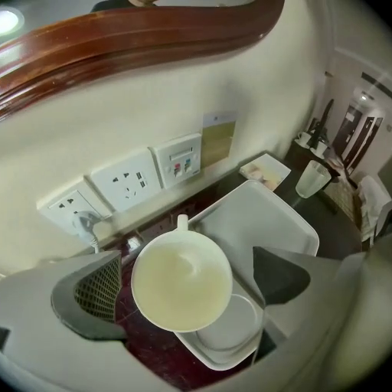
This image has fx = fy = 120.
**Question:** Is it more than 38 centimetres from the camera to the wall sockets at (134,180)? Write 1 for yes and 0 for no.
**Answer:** 0

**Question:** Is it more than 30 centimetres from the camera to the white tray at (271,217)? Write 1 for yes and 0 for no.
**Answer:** 0

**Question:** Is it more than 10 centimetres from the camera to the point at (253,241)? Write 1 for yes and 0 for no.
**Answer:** 1

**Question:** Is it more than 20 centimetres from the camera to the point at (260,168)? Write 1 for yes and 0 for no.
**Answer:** 1

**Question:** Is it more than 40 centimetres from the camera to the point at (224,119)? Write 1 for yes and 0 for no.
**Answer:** 0

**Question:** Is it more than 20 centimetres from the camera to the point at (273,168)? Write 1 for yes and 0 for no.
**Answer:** 1

